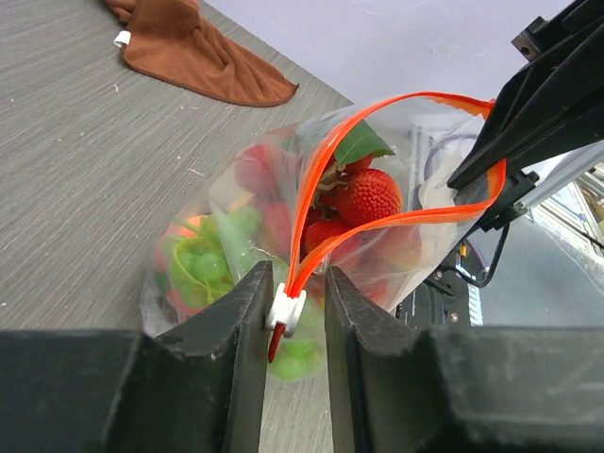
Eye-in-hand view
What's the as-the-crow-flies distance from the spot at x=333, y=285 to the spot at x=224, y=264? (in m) approximately 0.12 m
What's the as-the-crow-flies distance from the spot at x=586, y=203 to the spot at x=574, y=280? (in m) approximately 0.48 m
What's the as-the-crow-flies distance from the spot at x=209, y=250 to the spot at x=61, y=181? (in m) approximately 0.18 m
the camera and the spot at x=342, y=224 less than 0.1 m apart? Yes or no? no
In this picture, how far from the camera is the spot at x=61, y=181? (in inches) approximately 12 in
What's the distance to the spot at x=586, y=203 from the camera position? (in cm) approximately 103 cm
